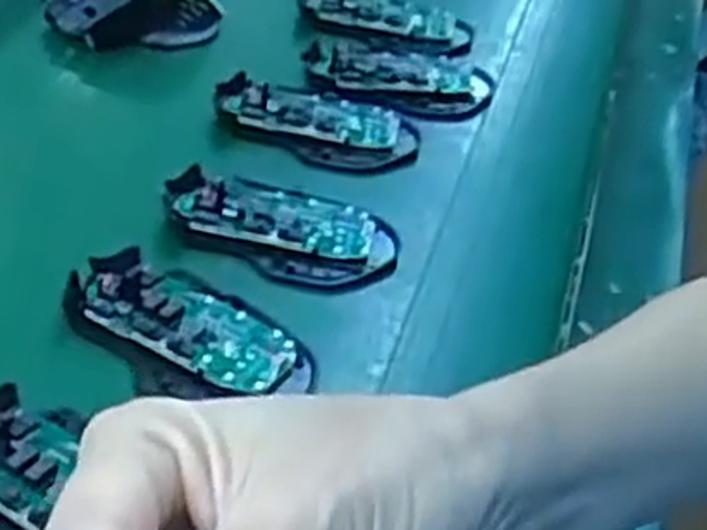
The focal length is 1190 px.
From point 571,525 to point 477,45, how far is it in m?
0.571

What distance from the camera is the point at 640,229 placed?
2.201ft

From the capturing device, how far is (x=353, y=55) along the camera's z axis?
0.753 metres

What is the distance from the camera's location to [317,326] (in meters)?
0.549

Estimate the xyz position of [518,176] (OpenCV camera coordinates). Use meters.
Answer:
(0.093, -0.050, 0.685)

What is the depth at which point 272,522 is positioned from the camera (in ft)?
0.651

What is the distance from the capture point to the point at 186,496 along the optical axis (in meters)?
0.211

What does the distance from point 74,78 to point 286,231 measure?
0.219 m

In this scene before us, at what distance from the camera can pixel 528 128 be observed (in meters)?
0.739

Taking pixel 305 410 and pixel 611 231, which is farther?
pixel 611 231

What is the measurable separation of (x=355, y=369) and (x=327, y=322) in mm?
34

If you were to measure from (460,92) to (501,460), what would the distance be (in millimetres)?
531

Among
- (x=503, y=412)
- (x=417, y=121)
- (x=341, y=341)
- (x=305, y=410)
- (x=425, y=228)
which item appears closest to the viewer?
(x=305, y=410)

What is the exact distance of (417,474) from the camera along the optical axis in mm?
223

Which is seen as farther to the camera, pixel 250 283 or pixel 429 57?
pixel 429 57

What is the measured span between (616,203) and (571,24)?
215 mm

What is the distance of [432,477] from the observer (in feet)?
0.738

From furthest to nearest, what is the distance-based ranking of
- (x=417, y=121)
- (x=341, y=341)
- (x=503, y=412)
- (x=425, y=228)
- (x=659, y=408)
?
(x=417, y=121), (x=425, y=228), (x=341, y=341), (x=659, y=408), (x=503, y=412)

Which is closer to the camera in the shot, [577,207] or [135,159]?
[577,207]

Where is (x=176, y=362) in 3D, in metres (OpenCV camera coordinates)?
(-0.075, 0.041, 0.498)

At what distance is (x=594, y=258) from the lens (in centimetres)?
63.7

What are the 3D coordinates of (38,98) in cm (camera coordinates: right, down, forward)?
(-19.1, -10.1, 71.4)

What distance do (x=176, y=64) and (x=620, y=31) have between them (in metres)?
0.323
